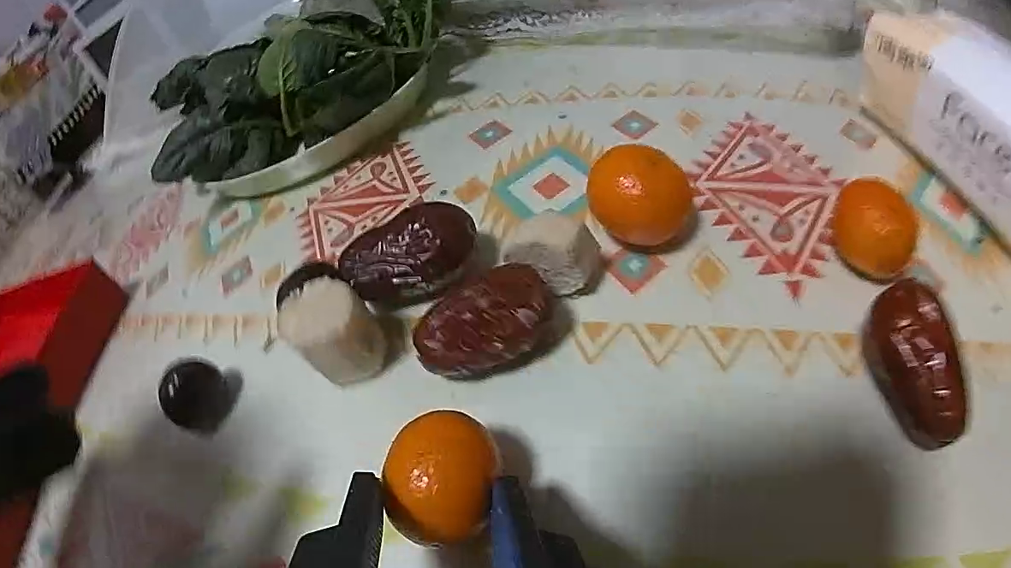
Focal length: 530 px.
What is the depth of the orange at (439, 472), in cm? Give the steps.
True size ≈ 3.2 cm
Edges: (423, 542), (454, 411)
Size in the image = sqrt((454 - 423)^2 + (542 - 411)^2) = 135 px
Distance = focal length * true size / size in the image = 530 * 3.2 / 135 = 12.6 cm
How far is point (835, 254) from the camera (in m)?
0.143
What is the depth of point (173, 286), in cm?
26.9
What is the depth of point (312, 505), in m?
0.162
